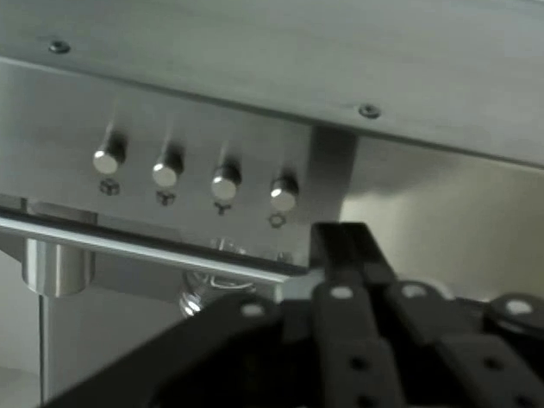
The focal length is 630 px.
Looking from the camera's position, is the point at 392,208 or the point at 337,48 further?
the point at 337,48

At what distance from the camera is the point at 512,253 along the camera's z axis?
0.20 meters

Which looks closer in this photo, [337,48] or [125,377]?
[125,377]

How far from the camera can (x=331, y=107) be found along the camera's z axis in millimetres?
181

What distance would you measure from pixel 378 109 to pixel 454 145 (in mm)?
24

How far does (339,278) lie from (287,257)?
0.11 m

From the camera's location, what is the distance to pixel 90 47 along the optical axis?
0.18 metres

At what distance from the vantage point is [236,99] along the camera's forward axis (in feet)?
0.57

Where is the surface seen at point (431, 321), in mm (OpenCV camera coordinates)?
(28, 21, 117)

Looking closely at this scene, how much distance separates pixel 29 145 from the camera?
0.591 ft

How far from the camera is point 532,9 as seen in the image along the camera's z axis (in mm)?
288

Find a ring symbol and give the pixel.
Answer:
[277,220]

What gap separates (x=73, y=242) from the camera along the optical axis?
226 mm

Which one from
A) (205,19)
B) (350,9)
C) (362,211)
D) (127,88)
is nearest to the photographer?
(127,88)

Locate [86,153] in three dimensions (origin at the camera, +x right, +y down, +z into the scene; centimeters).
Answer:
(-5.4, -1.5, 18.1)

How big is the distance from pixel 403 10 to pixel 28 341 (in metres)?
0.92

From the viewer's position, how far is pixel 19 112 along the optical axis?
0.17m

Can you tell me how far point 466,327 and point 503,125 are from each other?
0.10m
